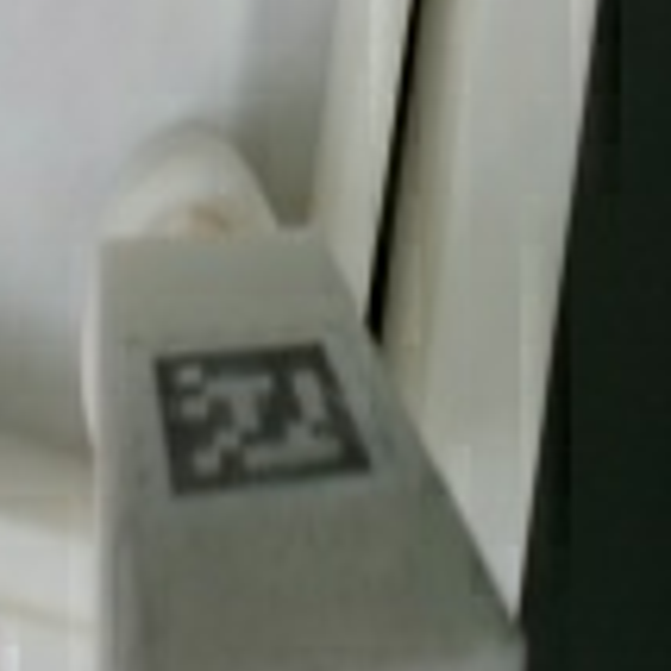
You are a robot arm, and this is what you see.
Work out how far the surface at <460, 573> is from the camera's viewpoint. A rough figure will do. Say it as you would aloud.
Ninety-one millimetres.
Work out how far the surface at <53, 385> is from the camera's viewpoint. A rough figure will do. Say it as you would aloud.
One hundred seventy-five millimetres.
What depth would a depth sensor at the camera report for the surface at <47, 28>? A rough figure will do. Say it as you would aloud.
One hundred sixty-nine millimetres.
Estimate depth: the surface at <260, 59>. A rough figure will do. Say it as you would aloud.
One hundred seventy-six millimetres.
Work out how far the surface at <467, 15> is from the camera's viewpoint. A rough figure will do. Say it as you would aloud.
One hundred fifty-six millimetres.
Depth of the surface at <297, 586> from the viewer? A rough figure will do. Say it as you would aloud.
Ninety millimetres.
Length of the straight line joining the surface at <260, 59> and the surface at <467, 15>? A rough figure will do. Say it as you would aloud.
Forty millimetres.
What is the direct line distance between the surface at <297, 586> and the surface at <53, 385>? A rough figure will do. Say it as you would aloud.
Ninety-eight millimetres.
